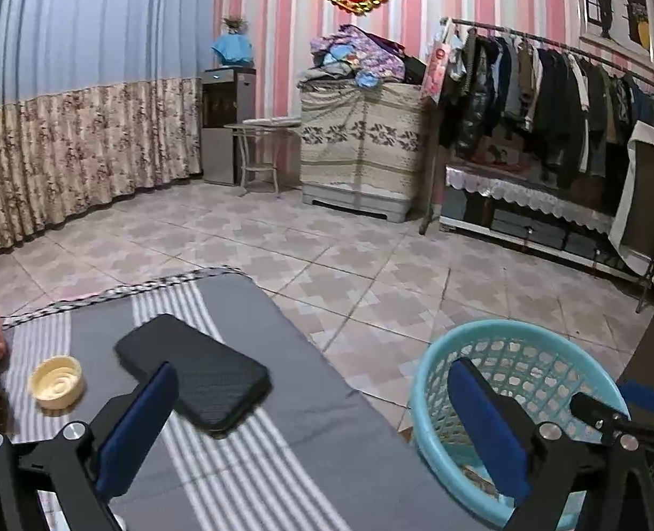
<question>Could you estimate how far the cream lid located at [58, 385] is from the camera? Round it.</question>
<answer>22 centimeters</answer>
<question>Is it more than 16 centimeters from the camera to the black phone located at [194, 374]? Return a boolean.</question>
<answer>true</answer>
<question>Compared with the basket located at [429, 438], is the striped grey mat located at [312, 508] closer to the camera? Return a boolean.</question>
<answer>true</answer>
<question>Along the viewing direction, how far away is the point at [320, 394]? Round it.</question>
<answer>27 centimeters</answer>
<question>Please tell me the depth of the point at [258, 437] as seen from the camera. Round it.</question>
<answer>23 centimeters</answer>
<question>How far off is the point at [185, 111] from whoever took this picture? Round it.</question>
<answer>250 centimeters</answer>
<question>How far is the point at [74, 55] from me, looking through this camera? Round it.</question>
<answer>142 centimeters</answer>
